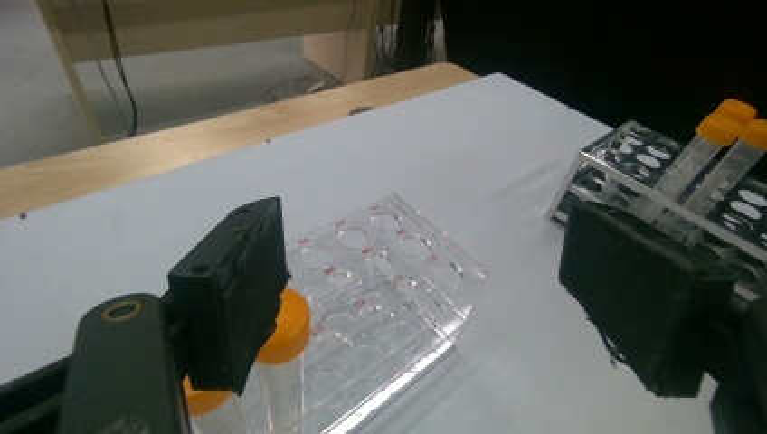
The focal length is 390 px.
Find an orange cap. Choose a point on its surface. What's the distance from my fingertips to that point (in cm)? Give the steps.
Where the fingertips would meet: at (418, 224), depth ≈ 11.2 cm
Orange cap: at (286, 344), depth ≈ 11.0 cm
Forward = object depth − fingertip depth = 11.0 − 11.2 = -0.2 cm
Right of the fingertips ≈ -3.7 cm
Down from the fingertips ≈ 3.4 cm
Straight-line distance = √(forward² + right² + down²) = √((-0.2)² + (-3.7)² + 3.4²) = 5.0 cm
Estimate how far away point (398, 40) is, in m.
1.493
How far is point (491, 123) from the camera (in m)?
0.482
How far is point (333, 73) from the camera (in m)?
2.089
